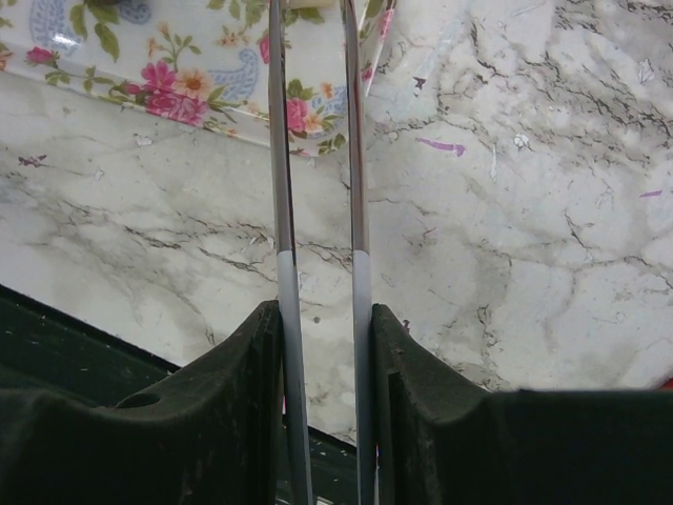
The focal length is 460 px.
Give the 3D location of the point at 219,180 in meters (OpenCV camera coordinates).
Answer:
(-0.061, -0.038, 0.240)

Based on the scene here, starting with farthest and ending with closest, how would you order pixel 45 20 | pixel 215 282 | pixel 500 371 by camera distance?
pixel 500 371 > pixel 215 282 > pixel 45 20

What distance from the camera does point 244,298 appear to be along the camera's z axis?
0.867 feet

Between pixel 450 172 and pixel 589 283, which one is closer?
pixel 450 172

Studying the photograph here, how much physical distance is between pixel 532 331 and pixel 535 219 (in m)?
0.072

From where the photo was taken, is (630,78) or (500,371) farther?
(500,371)

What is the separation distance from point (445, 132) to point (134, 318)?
0.204 m

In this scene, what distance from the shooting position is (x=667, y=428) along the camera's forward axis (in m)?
0.031

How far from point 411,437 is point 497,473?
0.032 m

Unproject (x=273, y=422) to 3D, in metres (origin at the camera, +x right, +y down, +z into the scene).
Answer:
(-0.017, 0.047, 0.127)

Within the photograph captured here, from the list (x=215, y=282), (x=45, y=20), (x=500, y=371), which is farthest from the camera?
(x=500, y=371)

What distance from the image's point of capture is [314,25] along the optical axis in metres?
0.212

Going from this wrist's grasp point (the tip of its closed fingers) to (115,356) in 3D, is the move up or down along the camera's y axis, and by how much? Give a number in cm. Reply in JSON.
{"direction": "down", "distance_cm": 4.3}

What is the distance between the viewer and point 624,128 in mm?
235

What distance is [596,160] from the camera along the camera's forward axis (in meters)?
0.241

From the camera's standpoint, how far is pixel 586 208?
0.820ft

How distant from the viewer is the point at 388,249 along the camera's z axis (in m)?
0.256

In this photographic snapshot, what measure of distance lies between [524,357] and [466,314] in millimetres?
51

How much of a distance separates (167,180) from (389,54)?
129 mm

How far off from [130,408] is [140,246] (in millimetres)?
202

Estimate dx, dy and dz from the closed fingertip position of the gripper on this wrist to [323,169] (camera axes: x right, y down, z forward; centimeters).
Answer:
(-0.5, -6.3, 9.0)

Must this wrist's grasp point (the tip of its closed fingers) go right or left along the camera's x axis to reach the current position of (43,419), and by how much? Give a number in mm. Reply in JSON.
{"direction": "left", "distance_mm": 22}

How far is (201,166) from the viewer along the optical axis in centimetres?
23.7

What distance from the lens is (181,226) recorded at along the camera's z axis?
248mm

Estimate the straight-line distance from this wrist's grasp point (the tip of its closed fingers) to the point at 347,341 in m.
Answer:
0.131

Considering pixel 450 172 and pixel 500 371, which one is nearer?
pixel 450 172

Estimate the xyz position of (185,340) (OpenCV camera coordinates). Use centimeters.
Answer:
(-9.0, 5.2, 27.3)
